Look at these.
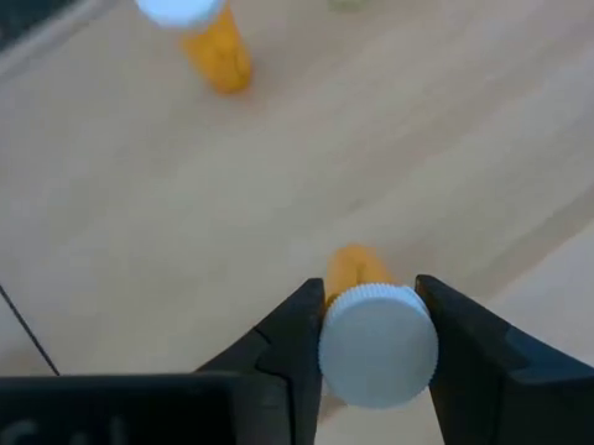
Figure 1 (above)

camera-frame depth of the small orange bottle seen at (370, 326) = 7.9 cm
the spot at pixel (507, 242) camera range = 16.6 cm
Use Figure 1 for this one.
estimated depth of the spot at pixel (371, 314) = 7.8 cm
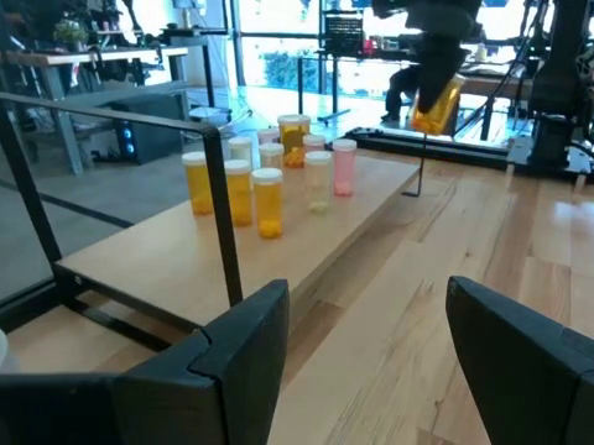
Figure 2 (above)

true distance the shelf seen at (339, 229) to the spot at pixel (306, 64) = 378.6 cm
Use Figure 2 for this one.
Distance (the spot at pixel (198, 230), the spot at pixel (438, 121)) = 27.6 cm
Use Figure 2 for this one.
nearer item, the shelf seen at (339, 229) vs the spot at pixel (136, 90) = The shelf seen at (339, 229)
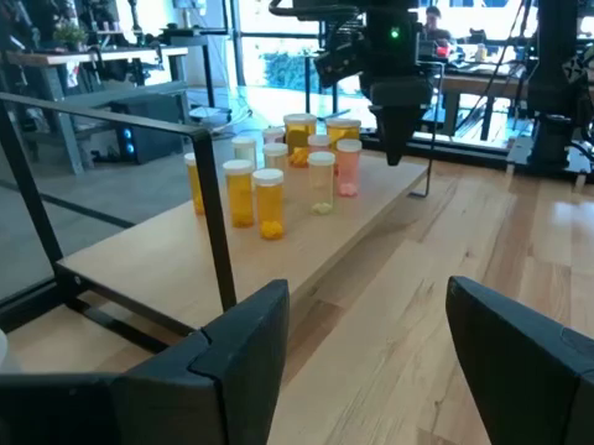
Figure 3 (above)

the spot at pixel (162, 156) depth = 366.1 cm
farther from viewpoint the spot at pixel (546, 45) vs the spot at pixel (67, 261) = The spot at pixel (546, 45)
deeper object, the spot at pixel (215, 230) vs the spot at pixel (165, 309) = The spot at pixel (165, 309)
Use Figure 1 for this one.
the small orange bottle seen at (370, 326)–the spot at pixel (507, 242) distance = 11.7 cm
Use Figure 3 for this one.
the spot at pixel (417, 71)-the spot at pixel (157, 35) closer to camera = The spot at pixel (417, 71)
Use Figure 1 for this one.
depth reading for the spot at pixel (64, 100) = 18.8 cm
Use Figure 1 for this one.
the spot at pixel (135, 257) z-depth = 18.1 cm
